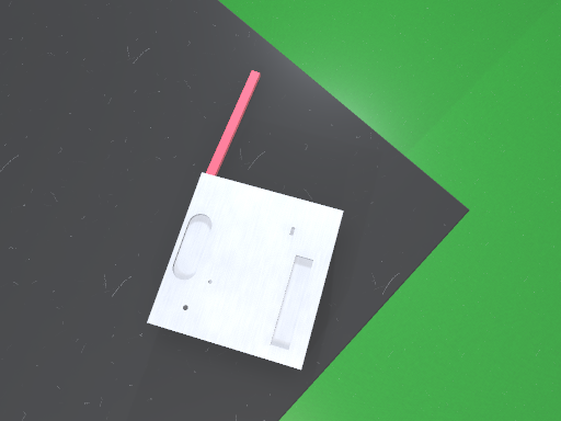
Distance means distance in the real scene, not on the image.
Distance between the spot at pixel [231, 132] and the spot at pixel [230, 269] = 23.4 cm
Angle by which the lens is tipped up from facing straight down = 17°
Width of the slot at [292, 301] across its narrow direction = 2.4 cm
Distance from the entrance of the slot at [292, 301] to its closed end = 0.5 cm
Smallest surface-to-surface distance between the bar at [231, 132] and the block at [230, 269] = 0.6 cm
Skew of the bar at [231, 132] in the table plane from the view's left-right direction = 70°
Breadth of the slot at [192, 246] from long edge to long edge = 3.2 cm
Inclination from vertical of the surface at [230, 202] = 90°
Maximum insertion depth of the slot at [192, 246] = 0.5 cm
